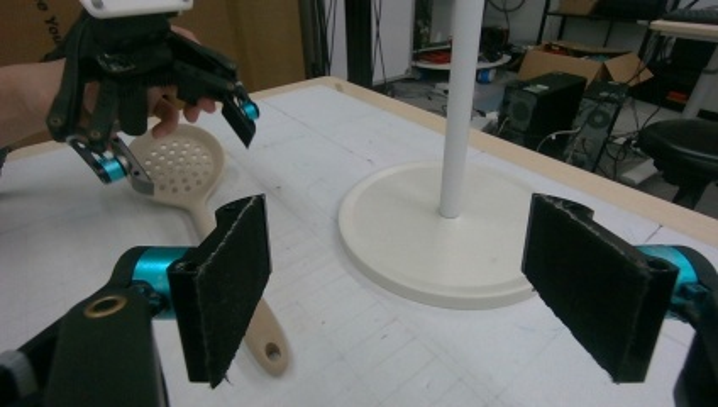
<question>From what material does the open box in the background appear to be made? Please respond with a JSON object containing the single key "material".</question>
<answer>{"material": "cardboard"}</answer>
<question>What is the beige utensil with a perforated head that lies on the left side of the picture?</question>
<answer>A slotted spoon</answer>
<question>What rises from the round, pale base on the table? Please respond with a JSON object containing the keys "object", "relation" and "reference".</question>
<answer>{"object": "white pole", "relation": "on", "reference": "round pale base"}</answer>
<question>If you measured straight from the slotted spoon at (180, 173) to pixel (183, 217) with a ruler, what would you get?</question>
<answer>6.5 cm.</answer>
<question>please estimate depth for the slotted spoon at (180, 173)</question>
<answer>41.0 cm.</answer>
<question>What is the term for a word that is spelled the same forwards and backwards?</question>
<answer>Such a word is called a palindrome.</answer>
